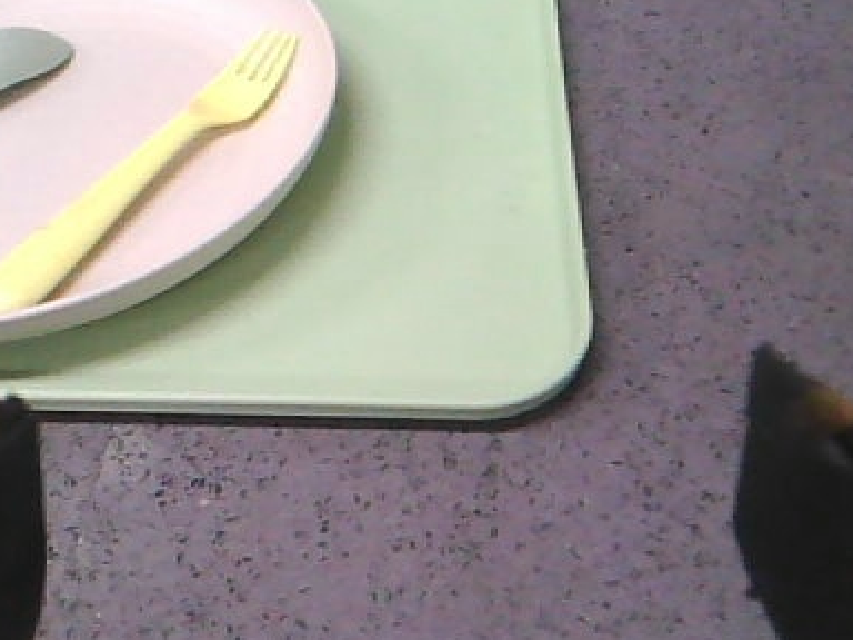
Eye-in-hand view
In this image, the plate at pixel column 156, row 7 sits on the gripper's left.
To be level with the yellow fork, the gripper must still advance 30 centimetres.
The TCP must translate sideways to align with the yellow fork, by 5 centimetres left.
